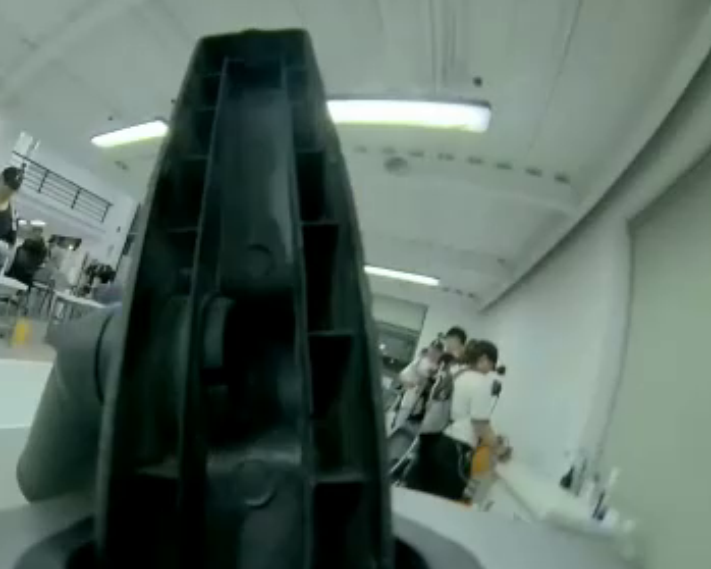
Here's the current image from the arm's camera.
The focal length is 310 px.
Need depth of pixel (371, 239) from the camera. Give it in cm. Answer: Around 443 centimetres
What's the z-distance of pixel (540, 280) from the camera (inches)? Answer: Around 139 inches
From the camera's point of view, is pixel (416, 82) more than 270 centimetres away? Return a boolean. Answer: False
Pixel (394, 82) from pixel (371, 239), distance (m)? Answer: Around 2.62 metres
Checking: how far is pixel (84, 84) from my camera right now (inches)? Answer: Around 77 inches
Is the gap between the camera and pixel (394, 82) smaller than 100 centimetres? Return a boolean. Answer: False
